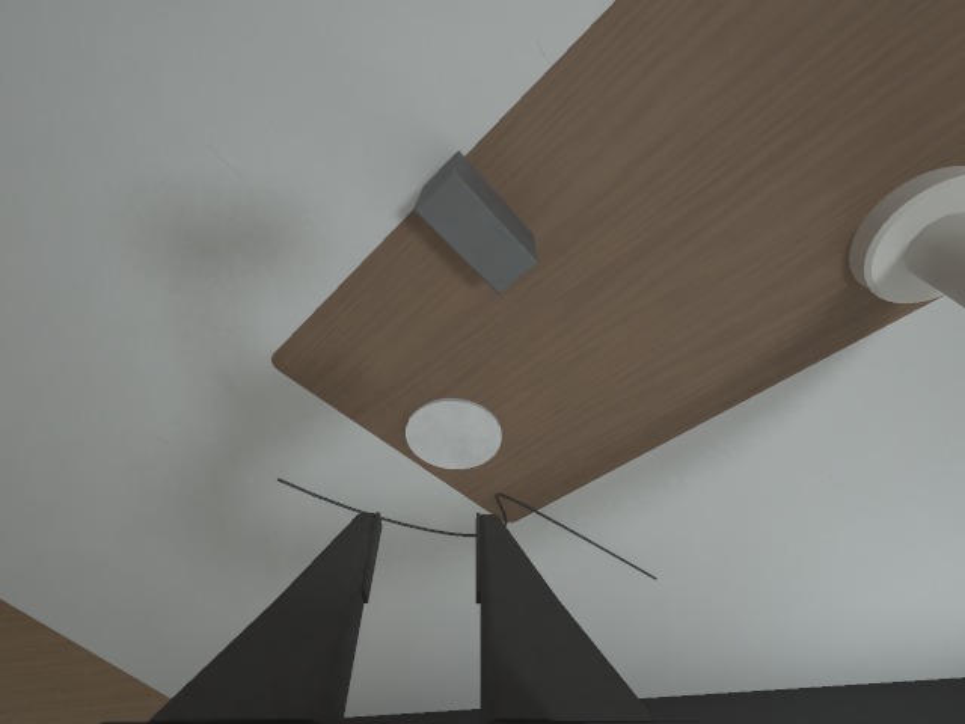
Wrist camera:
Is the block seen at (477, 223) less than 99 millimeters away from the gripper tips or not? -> no
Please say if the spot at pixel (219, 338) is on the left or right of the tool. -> Relative to my fingers, the spot at pixel (219, 338) is on my left.
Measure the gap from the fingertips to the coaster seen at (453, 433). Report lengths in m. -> From the end effector fingertips to the coaster seen at (453, 433) it is 0.33 meters.
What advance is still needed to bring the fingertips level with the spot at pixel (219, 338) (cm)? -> For the fingertips to be even with the spot at pixel (219, 338), the arm must advance 26 centimeters.
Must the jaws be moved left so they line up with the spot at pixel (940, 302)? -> no
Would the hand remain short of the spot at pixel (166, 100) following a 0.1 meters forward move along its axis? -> yes
